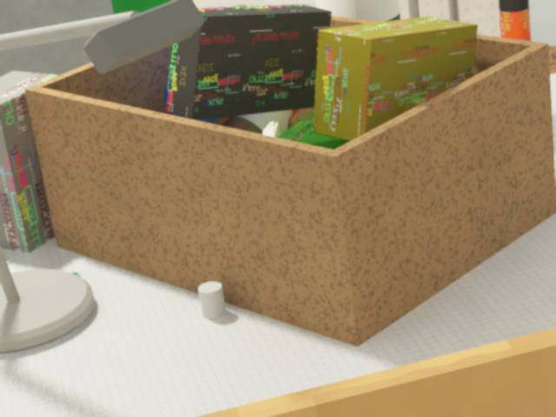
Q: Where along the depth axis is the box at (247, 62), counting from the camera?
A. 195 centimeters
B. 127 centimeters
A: B
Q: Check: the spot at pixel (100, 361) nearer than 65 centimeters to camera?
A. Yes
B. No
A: B
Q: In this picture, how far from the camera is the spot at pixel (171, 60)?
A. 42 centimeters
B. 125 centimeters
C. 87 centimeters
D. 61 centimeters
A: B
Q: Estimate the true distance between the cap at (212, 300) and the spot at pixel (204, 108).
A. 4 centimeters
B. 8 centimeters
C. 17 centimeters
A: C
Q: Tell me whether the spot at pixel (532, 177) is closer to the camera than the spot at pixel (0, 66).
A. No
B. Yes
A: B
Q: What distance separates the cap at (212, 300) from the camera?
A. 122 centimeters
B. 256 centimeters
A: A
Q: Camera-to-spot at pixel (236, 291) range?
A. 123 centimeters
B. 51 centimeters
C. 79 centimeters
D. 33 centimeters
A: A
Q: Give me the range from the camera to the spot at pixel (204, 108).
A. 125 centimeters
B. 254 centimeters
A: A
